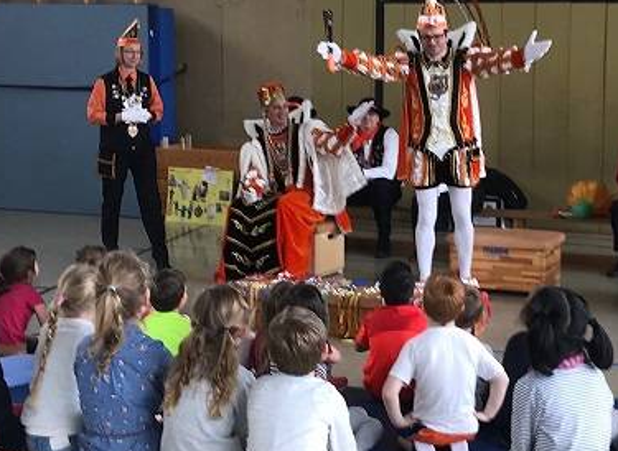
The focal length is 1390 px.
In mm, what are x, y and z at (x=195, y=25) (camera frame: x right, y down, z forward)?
(-887, -1563, 10935)

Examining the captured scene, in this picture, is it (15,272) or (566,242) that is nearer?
(15,272)

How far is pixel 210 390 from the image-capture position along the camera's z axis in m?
3.48

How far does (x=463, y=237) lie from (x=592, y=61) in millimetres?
2812

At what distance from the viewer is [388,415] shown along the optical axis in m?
4.52

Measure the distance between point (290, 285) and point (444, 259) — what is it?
4.86 meters

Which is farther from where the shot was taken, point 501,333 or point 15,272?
point 501,333

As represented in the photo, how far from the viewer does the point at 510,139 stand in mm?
9867

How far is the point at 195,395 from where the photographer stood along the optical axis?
349 centimetres

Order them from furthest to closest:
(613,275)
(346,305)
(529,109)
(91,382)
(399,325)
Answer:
(529,109) → (613,275) → (346,305) → (399,325) → (91,382)

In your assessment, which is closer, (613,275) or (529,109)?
(613,275)

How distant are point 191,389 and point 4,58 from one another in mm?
8258

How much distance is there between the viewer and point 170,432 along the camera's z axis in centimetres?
351

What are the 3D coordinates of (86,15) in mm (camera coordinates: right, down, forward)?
(-1721, -1625, 10867)

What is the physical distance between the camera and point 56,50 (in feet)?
36.2

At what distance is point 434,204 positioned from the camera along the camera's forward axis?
7.28 metres

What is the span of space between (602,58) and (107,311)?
656 centimetres

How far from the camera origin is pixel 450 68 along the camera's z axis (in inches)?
278

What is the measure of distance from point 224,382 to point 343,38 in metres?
7.12

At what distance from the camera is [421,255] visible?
7.36 meters

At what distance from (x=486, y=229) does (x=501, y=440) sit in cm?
344

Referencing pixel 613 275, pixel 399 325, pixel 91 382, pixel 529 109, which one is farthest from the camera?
pixel 529 109

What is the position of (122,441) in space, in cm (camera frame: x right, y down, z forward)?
(-49, 57, 362)
